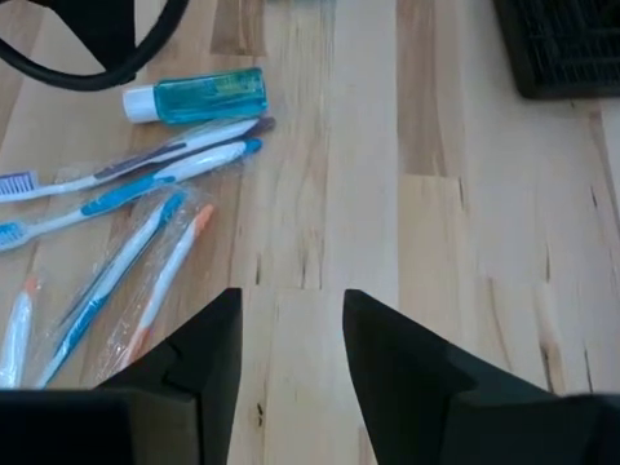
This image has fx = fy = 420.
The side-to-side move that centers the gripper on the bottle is 1.5 inches left.
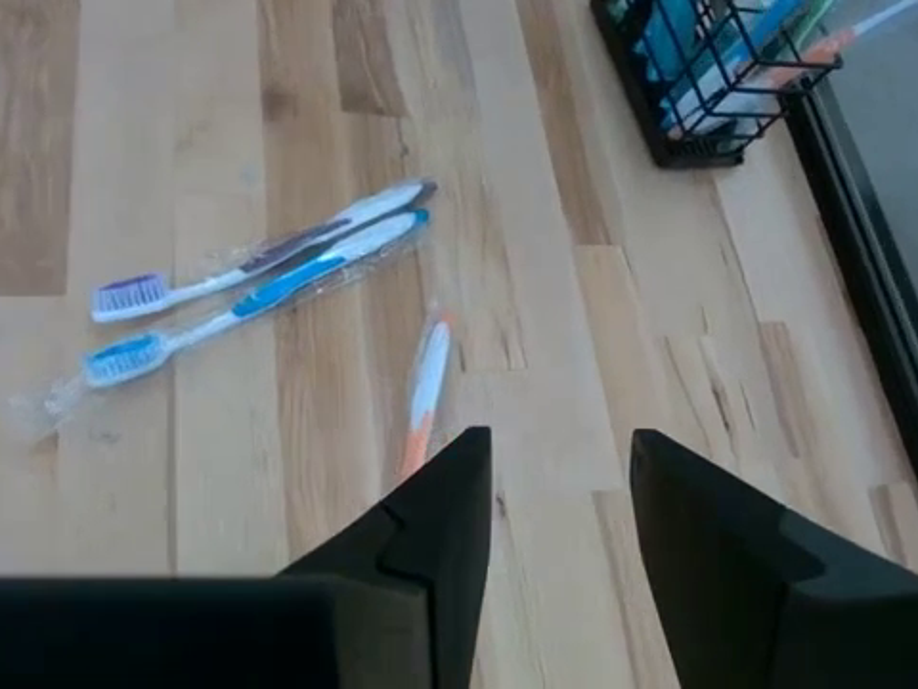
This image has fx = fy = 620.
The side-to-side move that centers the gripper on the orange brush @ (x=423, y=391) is 2.0 inches left.
